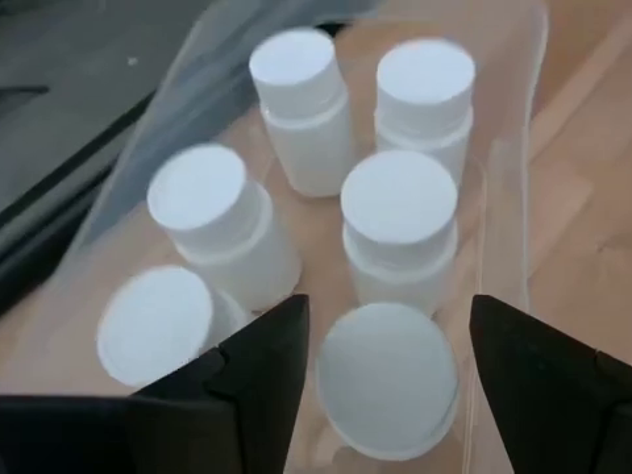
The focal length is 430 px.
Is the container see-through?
Yes, it is.

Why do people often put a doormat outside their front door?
It lets people wipe dirt off their shoes before they come inside.

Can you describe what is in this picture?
Several white bottles with white caps stand in a clear plastic container on a wood-coloured surface, with black gripper fingers at the bottom edge.

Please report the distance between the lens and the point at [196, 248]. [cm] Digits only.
14

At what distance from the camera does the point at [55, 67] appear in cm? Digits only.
178

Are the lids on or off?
They are on.

